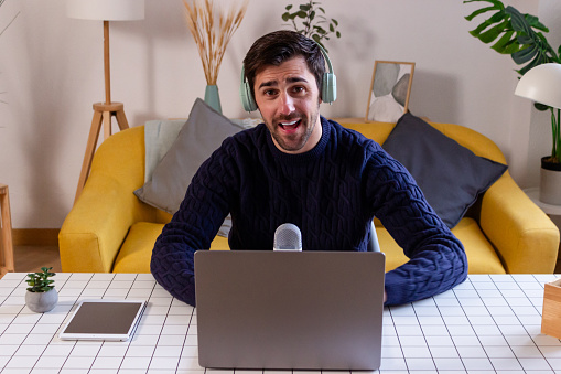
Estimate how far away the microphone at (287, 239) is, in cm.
118.9
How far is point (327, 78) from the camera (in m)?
1.694
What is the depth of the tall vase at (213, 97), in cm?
338.5
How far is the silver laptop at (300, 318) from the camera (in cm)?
117.5
